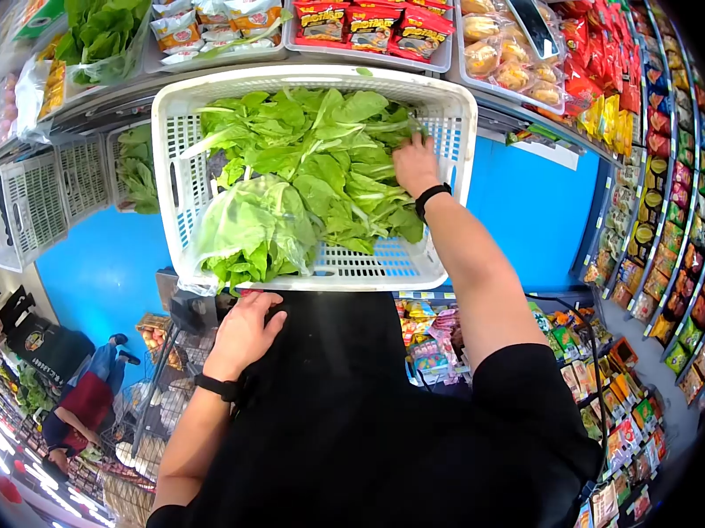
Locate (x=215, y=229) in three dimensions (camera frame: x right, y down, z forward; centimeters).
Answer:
(-29.7, -7.4, 53.1)

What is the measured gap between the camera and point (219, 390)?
1.130 ft

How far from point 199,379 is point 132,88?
2.851 feet

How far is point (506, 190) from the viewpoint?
4.823ft

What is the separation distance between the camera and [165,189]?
0.42 m

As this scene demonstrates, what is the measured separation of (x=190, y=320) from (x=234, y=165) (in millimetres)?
1190

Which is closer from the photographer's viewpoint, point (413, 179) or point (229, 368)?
point (229, 368)

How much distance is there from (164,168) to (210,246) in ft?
0.63

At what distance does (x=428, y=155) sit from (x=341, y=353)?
43.4 cm

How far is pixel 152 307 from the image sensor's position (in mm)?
1620

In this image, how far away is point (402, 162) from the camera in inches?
21.35

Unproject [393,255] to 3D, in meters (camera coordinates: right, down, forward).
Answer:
(0.102, -0.020, 0.674)

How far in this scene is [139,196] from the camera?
92.8 centimetres

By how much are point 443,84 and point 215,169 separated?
558 millimetres

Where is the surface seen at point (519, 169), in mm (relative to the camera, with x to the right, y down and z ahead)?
(1036, -556, 1358)

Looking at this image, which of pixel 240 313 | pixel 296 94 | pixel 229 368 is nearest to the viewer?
pixel 229 368

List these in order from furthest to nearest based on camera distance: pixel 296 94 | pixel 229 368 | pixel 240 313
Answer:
pixel 296 94
pixel 240 313
pixel 229 368

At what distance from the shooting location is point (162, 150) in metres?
0.39

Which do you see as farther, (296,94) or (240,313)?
(296,94)

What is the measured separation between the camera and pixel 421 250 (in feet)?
2.23

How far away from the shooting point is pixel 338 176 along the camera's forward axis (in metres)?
0.55

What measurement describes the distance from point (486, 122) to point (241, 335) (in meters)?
1.19
